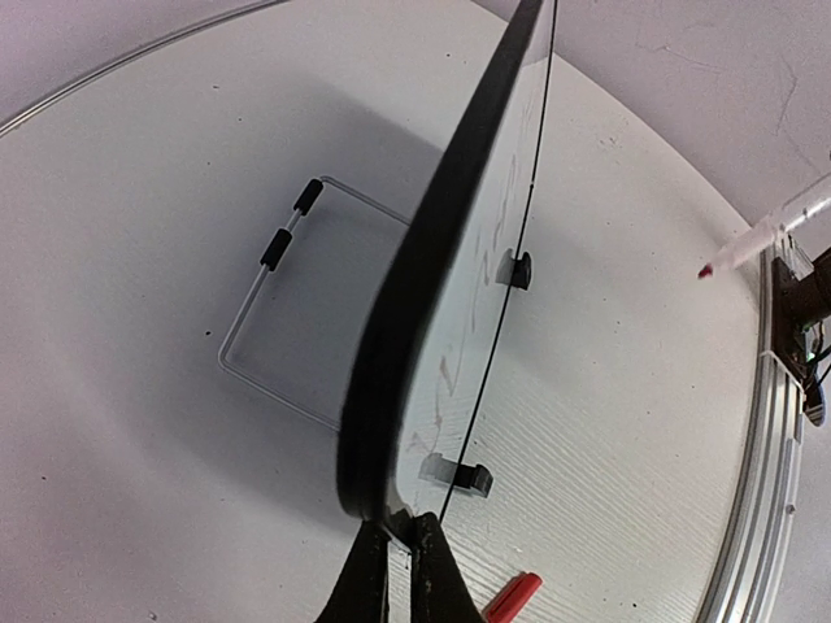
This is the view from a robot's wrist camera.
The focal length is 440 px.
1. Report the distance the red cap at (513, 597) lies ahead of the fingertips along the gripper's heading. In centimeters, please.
Something like 5.9 cm.
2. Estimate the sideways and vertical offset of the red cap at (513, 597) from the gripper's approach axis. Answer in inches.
Aligning the claw with the red cap at (513, 597) in the gripper's own frame takes 2.5 in right and 6.4 in down.
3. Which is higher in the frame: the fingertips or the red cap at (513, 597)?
The fingertips are higher in the frame.
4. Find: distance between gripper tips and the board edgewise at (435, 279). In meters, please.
I'd put it at 0.070 m.
